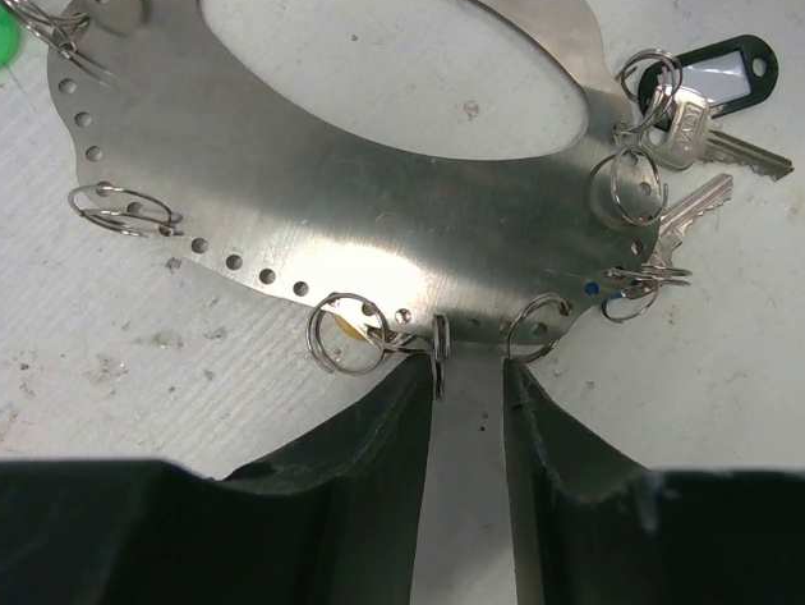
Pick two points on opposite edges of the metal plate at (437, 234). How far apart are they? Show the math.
Physical size ≈ 14.7 cm
Edges: (78, 166), (607, 166)
Size in the image = 607 - 78 = 529 px
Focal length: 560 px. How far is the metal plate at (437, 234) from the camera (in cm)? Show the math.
Distance = focal length · physical size / size in the image = 560 · 14.7 / 529 = 15.6 cm
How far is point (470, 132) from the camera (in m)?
0.16
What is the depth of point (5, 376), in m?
0.14
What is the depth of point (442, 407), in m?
0.16
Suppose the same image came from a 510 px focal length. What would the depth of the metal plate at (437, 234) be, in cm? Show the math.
Distance = focal length · physical size / size in the image = 510 · 14.7 / 529 = 14.2 cm
